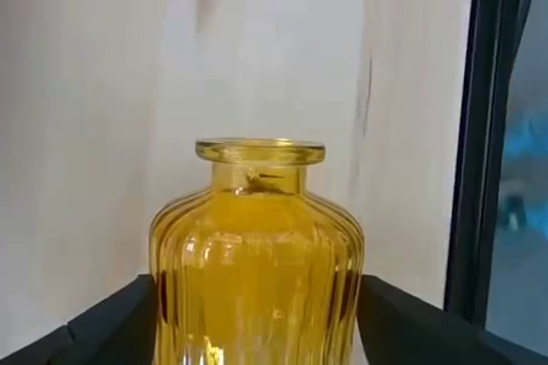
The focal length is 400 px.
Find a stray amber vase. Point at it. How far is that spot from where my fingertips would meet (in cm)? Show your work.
Where the fingertips would meet: pixel (264, 295), depth ≈ 11.0 cm
Stray amber vase: pixel (258, 246), depth ≈ 9.0 cm
Forward = object depth - fingertip depth = 9.0 - 11.0 = -2.0 cm
Right of the fingertips ≈ -0.3 cm
Down from the fingertips ≈ -1.4 cm
Straight-line distance = sqrt(forward^2 + right^2 + down^2) = sqrt((-2.0)^2 + (-0.3)^2 + (-1.4)^2) = 2.5 cm
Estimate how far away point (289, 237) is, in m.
0.091
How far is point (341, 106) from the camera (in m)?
0.176
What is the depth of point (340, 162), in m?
0.177
